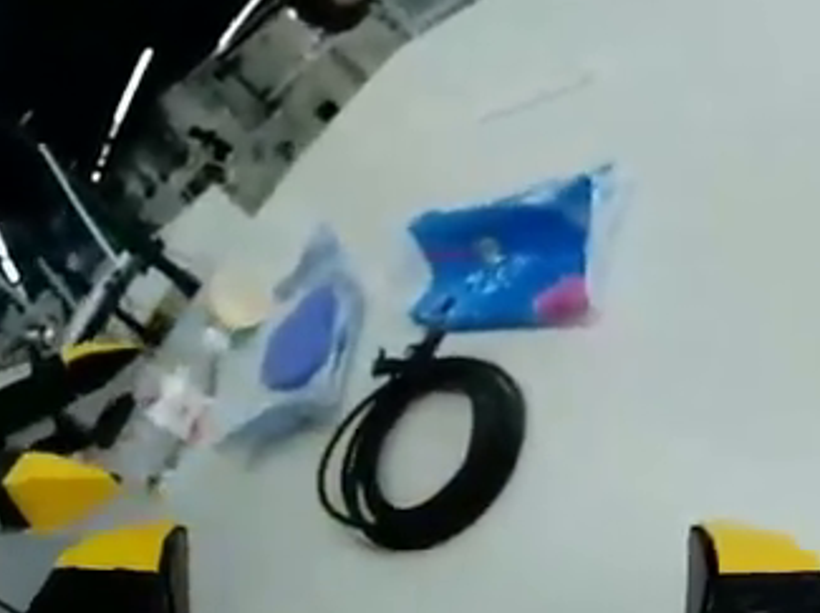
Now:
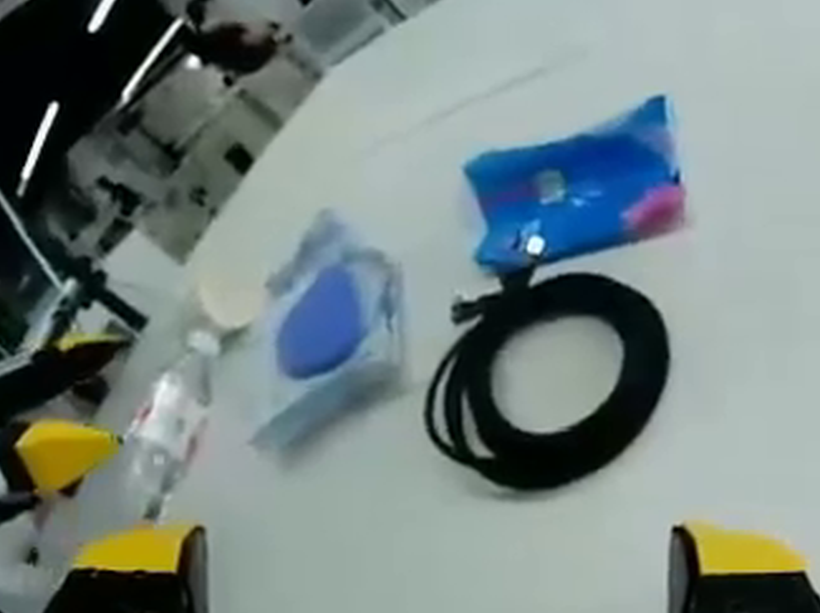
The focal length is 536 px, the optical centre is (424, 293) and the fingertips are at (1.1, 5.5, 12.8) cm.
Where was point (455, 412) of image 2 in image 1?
[351, 471]
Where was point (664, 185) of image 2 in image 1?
[574, 274]
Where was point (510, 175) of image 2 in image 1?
[453, 236]
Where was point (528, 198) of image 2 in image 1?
[467, 260]
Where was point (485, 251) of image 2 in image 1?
[421, 308]
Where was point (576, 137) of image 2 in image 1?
[514, 205]
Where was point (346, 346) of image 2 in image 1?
[310, 369]
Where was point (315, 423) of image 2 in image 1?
[273, 435]
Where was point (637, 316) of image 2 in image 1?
[494, 415]
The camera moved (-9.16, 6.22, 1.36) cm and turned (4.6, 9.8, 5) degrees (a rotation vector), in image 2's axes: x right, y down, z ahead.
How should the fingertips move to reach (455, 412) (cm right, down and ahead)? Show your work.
In image 1: (351, 471)
Lens distortion: small
Without the rotation = (351, 471) rotated by (-4.6, -9.8, -5) degrees = (270, 538)
Disparity in x = 270 − 455 = -185 px
Pixels from centre = 270 − 424 = -154 px
Depth = (focal length × move right − pixels from centre × move ahead) / disparity = (536 × (-9.16) − (-154) × 1.36) / (-185) = (-4909.76 − (-209.44)) / (-185) = -4700.32 / (-185) = 25.4 cm
Right of the camera = (x − centre x) × depth / focal length = (455 − 424) × 25.4 / 536 = 1.5 cm
Down from the camera = (y − centre y) × depth / focal length = (412 − 293) × 25.4 / 536 = 5.6 cm
From the fingertips = (right, down, depth) − fingertips = (1.5, 5.6, 25.4) − (1.1, 5.5, 12.8) = (0.4, 0.1, 12.6) cm
If I closed now, would that point be between the fingertips? no
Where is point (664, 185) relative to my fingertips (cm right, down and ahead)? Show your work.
In image 1: (574, 274)
Lens distortion: too large to triangulate
Estimated depth ≈ 24.6 cm
Right of the camera ≈ 12.1 cm
Down from the camera ≈ -5.4 cm
From the fingertips = (right, down, depth) − fingertips = (12.1, -5.4, 24.6) − (1.1, 5.5, 12.8) = (11.0, -10.9, 11.8) cm
If I closed now, would that point be between the fingertips? no
